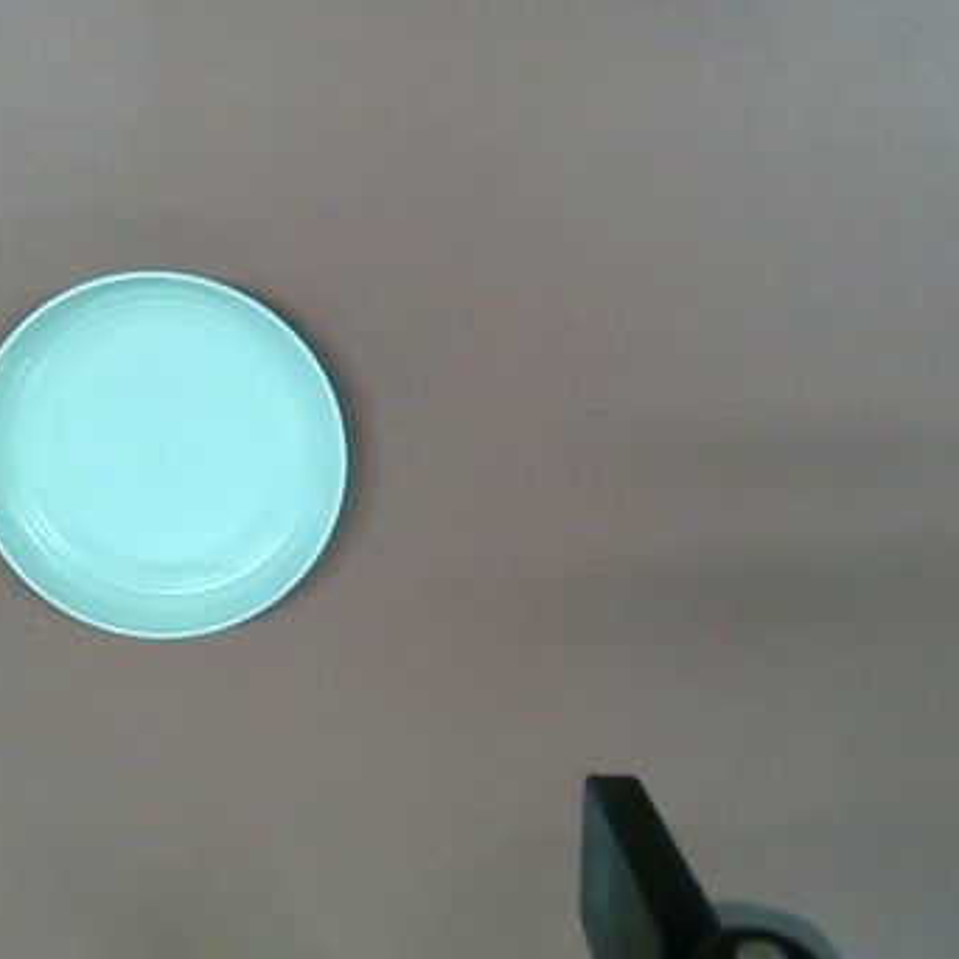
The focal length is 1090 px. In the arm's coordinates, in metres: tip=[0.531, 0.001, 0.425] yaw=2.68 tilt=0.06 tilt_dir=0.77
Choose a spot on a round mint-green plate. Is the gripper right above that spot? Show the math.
Round mint-green plate: pixel (155, 447)
Going straight down, the gripper lands at: (333, 377)
Error right in the picture ≈ -0.098 m
Error up in the picture ≈ -0.037 m
Picture right, in the arm's axes = (cos(yaw), sin(yaw)) = (cos(2.68), sin(2.68)) = (-0.895, 0.445)
Picture up, in the arm's axes = (-sin(yaw), cos(yaw)) = (-0.445, -0.895)
Move = error right × picture right + error up × picture up = -0.098 × (-0.895, 0.445) + (-0.037) × (-0.445, -0.895) = (0.104, -0.010) m
Target = tip + move = (0.531, 0.001) + (0.104, -0.010) = (0.635, -0.009) m
Distance to move = √(0.104² + (-0.010)²) = 0.104 m
Lined up (within 0.02 m)? 0.104 ≥ 0.02, so no
